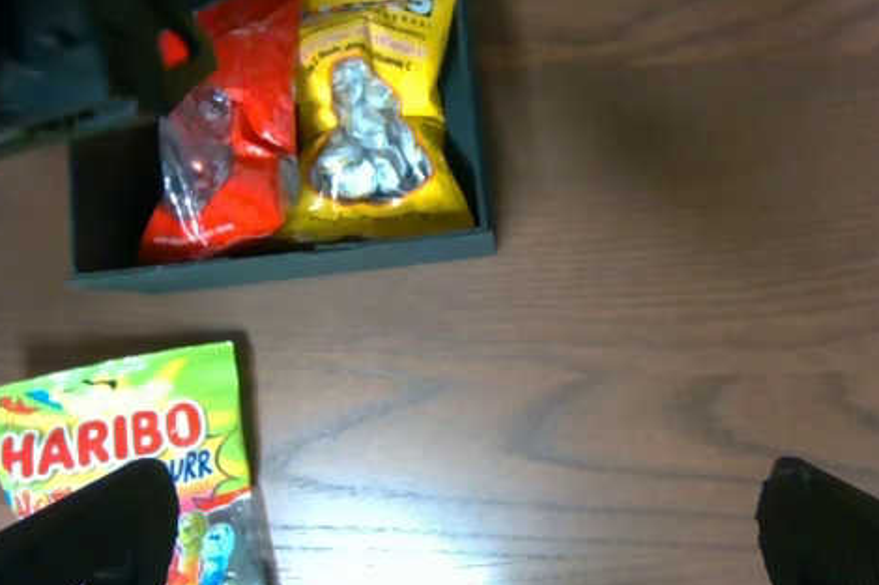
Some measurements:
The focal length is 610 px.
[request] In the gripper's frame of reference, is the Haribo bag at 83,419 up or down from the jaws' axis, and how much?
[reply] 12.6 centimeters down
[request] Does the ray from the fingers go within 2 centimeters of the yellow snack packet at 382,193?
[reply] no
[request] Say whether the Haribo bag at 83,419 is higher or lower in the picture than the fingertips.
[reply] higher
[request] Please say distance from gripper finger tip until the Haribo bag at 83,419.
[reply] about 30.2 centimeters
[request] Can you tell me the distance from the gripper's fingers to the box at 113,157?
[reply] about 30.4 centimeters
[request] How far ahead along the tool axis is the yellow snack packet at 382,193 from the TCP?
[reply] about 22.8 centimeters
